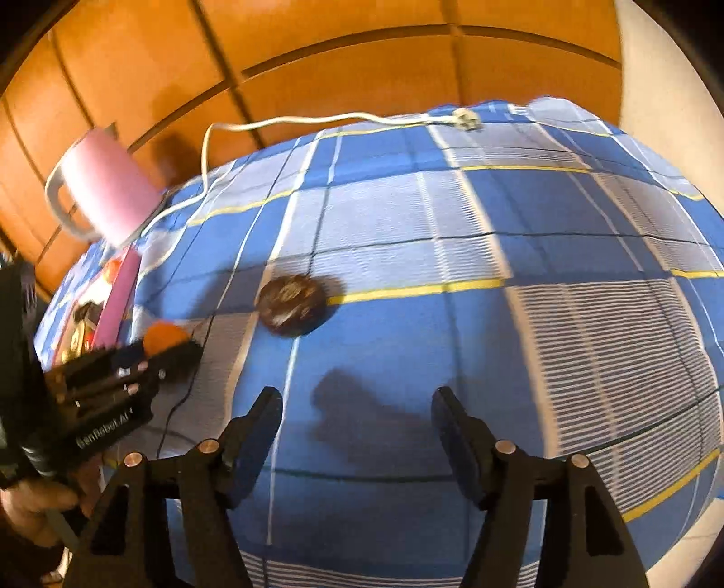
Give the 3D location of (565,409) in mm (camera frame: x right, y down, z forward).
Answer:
(102, 46, 102)

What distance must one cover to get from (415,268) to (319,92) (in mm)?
401

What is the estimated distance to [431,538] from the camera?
0.287 ft

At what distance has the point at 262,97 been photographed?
0.357 m

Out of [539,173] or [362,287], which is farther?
[539,173]

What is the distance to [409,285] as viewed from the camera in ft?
0.562

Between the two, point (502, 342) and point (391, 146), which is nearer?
point (502, 342)

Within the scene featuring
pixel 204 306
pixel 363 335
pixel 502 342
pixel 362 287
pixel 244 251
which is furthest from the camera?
pixel 244 251

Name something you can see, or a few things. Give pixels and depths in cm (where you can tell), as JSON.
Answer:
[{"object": "pink kettle", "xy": [106, 182]}, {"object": "white cord", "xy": [316, 120]}, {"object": "dark fruit", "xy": [292, 305], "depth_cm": 15.8}]

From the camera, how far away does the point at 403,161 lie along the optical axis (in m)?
0.267

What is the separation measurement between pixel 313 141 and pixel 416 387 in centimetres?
38.5

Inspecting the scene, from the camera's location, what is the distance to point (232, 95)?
1.128 ft

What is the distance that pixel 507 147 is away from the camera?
25.1 cm

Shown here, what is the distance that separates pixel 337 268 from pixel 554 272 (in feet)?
0.499

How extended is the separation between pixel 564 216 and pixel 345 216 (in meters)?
0.193

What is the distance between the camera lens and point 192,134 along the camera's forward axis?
1.290 ft

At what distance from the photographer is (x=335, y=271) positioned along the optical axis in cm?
19.5

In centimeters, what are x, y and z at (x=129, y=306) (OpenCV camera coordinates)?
(-26.8, -1.1, 24.7)
